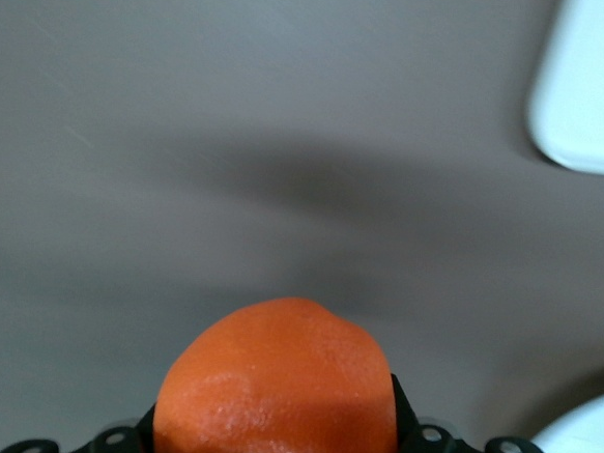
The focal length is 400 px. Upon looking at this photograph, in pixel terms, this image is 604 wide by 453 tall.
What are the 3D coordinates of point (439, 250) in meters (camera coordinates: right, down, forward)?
(0.093, 0.016, 0.268)

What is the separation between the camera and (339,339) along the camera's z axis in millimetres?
117

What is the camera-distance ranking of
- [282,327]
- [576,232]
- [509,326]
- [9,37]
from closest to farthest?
[282,327] → [9,37] → [576,232] → [509,326]

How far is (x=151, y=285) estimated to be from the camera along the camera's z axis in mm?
271

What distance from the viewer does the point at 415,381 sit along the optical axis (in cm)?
30.8

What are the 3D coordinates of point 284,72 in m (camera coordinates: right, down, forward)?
(-0.010, -0.086, 0.226)

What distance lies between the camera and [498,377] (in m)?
0.309

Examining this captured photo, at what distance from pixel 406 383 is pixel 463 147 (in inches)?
7.22

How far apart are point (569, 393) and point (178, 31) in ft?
1.268

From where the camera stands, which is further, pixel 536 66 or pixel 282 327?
pixel 536 66

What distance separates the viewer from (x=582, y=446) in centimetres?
32.0

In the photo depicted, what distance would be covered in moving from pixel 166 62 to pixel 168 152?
49 mm

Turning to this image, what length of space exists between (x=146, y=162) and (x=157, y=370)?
156mm

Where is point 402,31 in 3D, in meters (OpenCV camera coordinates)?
(0.055, -0.106, 0.220)

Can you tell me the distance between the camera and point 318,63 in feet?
0.737

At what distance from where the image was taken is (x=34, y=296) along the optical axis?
272 mm

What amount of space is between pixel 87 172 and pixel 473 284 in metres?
0.262

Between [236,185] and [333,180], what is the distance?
0.194ft

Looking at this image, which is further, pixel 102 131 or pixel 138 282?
pixel 138 282

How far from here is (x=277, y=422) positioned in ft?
0.320

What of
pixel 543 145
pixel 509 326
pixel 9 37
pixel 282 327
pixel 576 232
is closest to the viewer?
pixel 282 327

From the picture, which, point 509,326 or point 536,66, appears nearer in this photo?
point 536,66

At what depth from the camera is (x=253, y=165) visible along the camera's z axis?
244 millimetres
